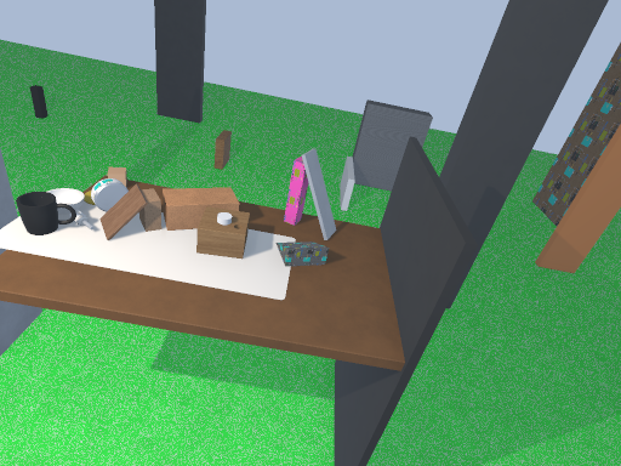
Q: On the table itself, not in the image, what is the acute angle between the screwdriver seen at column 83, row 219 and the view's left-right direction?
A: 37 deg
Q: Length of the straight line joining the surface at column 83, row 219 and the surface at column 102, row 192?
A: 8.3cm
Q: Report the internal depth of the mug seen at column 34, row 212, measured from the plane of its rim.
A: 7.0cm
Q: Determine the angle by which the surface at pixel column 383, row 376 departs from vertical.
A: 0 deg
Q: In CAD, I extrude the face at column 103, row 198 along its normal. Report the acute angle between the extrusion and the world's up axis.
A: 90 deg
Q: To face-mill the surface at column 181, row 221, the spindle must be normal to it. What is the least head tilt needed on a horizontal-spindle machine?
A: 0 deg
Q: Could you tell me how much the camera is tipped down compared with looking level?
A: 32 deg
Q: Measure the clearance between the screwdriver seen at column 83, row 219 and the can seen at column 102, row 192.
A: 3.7cm
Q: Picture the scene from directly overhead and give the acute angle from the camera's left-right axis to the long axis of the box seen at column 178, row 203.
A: 24 deg
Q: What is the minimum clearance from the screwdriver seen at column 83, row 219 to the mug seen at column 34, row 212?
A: 1.2cm
